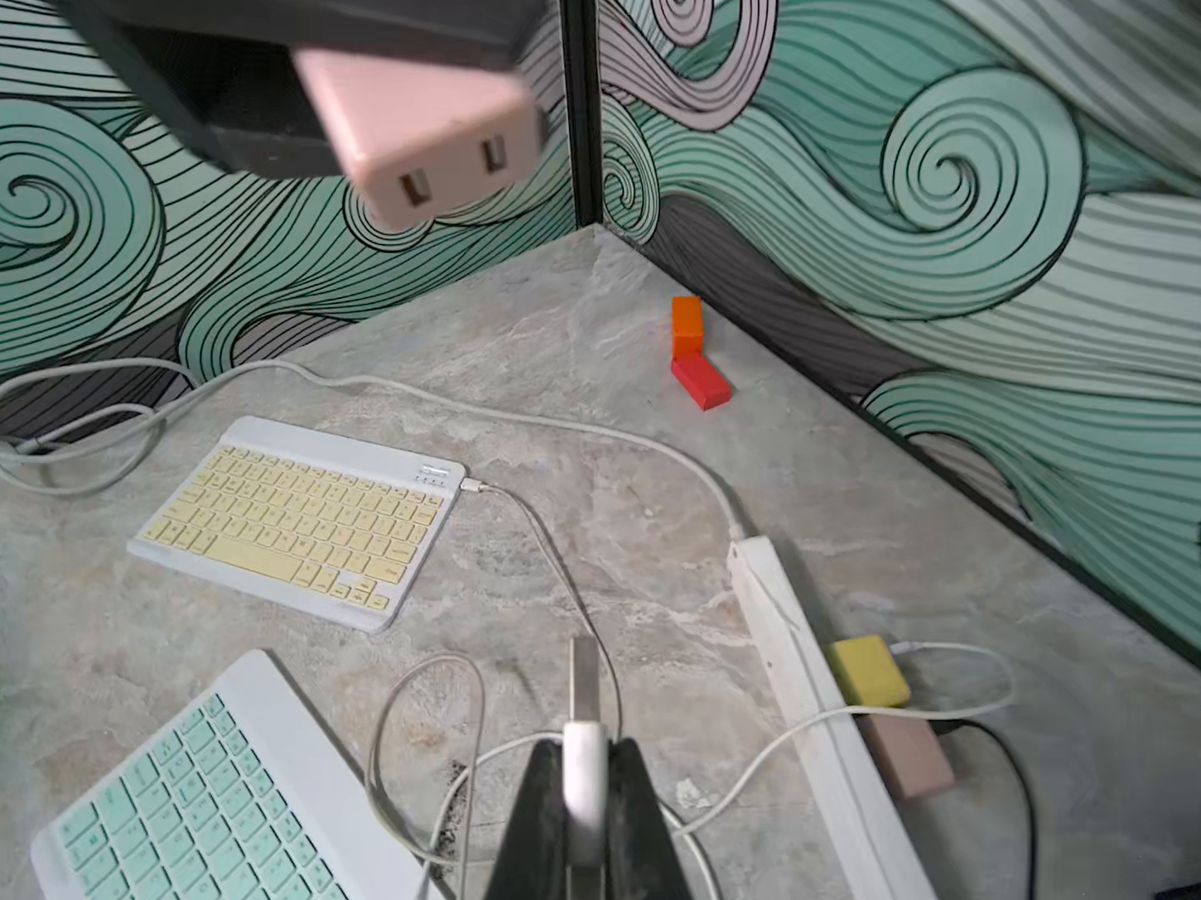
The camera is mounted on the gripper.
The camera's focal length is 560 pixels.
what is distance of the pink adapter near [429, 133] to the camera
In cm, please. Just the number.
11.1

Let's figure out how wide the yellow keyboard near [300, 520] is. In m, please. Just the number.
0.158

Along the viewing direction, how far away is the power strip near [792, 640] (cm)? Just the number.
34.3

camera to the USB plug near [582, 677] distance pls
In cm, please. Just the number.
10.4

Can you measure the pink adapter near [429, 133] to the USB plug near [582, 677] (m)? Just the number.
0.103

